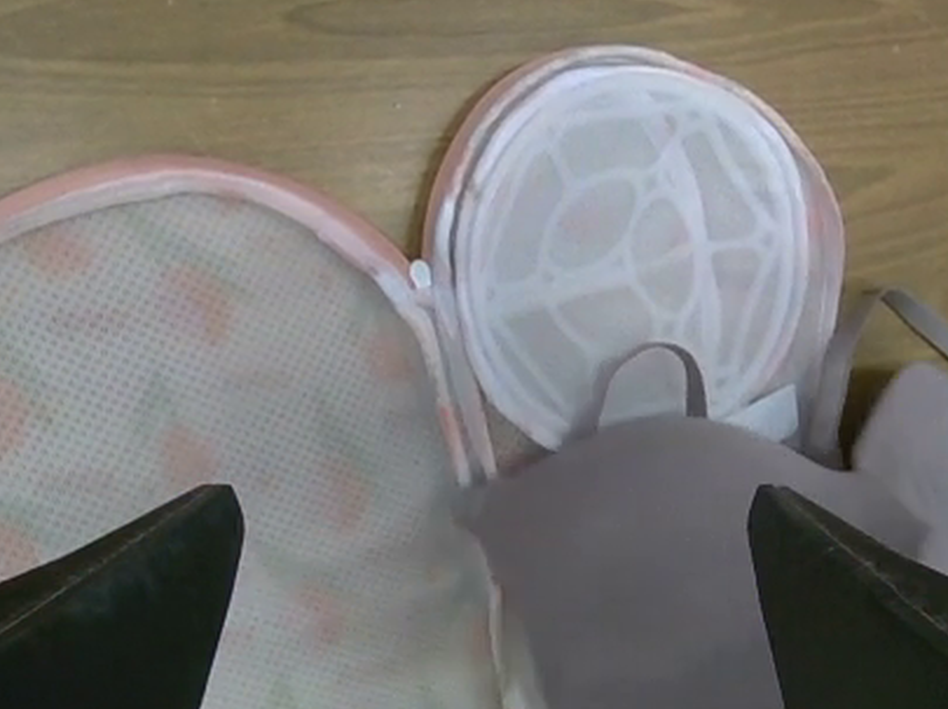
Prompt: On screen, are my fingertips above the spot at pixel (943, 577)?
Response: yes

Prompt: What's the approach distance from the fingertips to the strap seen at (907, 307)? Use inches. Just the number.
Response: 8.7

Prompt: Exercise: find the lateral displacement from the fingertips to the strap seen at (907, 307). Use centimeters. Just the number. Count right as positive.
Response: 18.2

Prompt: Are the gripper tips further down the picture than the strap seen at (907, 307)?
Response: yes

